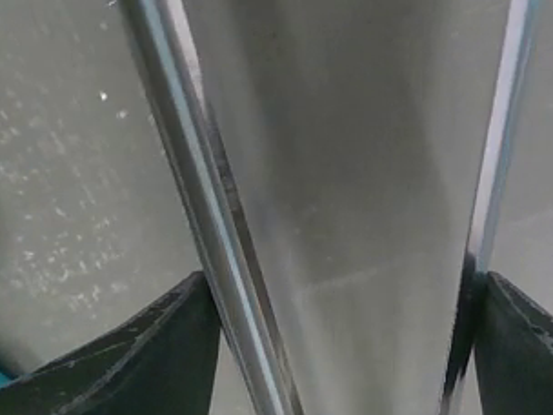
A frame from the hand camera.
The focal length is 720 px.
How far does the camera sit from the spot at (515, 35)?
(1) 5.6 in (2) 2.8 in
1
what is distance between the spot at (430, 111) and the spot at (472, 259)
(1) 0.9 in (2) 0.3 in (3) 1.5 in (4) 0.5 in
3
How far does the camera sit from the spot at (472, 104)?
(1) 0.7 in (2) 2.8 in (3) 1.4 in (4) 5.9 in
4
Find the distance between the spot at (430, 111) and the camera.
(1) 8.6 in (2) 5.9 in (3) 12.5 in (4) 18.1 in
2
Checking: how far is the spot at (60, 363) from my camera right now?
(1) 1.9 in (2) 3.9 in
2
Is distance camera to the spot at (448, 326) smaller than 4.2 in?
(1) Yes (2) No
2
